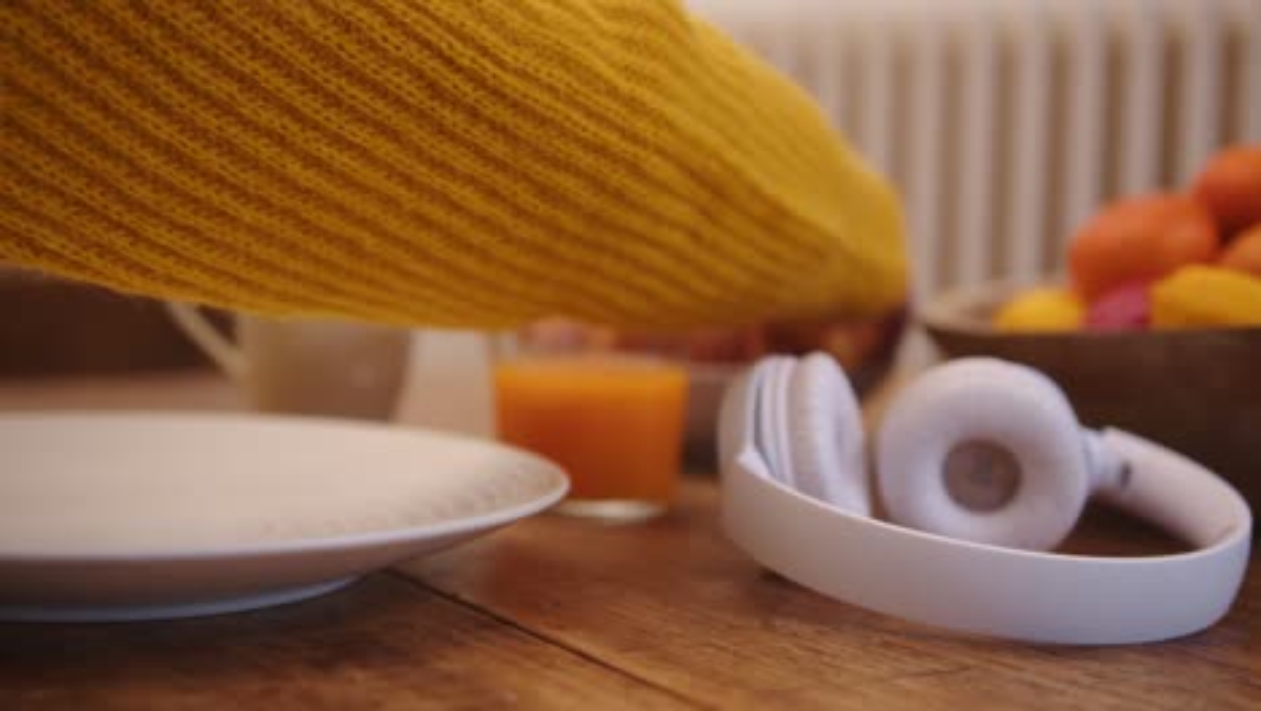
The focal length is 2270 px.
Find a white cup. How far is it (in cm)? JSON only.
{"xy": [308, 362], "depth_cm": 108.9}
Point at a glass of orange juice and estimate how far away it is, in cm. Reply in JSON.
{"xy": [599, 426], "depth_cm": 95.9}
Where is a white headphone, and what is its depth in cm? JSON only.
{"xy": [968, 504], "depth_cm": 82.3}
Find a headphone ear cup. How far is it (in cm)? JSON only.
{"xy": [992, 445], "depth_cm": 81.3}
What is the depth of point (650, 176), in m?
0.833
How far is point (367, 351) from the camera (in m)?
1.097
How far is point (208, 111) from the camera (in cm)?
70.1
